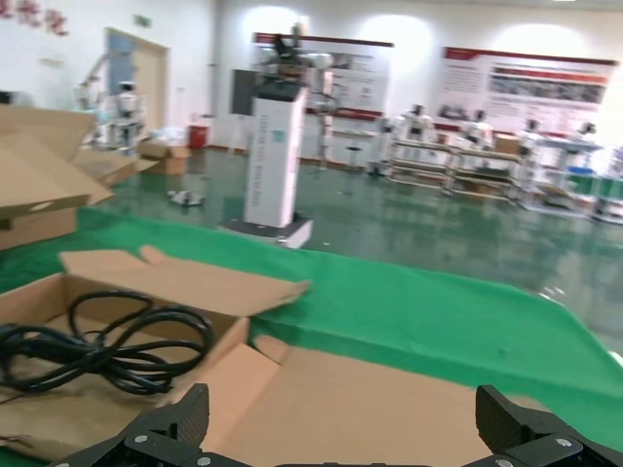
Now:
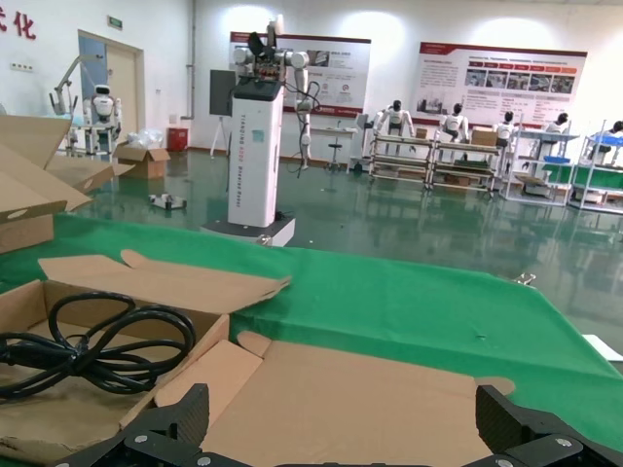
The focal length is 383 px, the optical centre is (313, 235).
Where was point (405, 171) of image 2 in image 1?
[424, 177]
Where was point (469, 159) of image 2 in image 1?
[490, 166]
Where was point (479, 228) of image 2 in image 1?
[497, 237]
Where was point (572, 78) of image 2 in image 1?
[600, 87]
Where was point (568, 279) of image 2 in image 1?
[587, 293]
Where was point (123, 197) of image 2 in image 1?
[142, 192]
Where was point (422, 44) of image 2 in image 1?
[446, 49]
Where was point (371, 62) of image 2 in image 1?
[393, 66]
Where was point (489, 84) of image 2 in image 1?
[513, 91]
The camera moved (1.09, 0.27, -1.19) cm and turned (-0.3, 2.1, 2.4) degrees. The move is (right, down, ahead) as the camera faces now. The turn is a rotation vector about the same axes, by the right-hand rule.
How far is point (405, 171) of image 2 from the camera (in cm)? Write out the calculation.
Same point in image 1: (424, 177)
Lens distortion: small
Without the rotation = (424, 177) rotated by (0.3, -2.1, -2.4) degrees = (406, 171)
Disparity in x = 406 - 405 = 1 px, too small to triangulate
Depth ~ 621.9 cm
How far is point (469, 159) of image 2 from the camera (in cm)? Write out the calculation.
Same point in image 1: (490, 166)
Lens distortion: small
Without the rotation = (490, 166) rotated by (0.3, -2.1, -2.4) degrees = (470, 158)
Disparity in x = 470 - 469 = 1 px, too small to triangulate
Depth ~ 583.0 cm
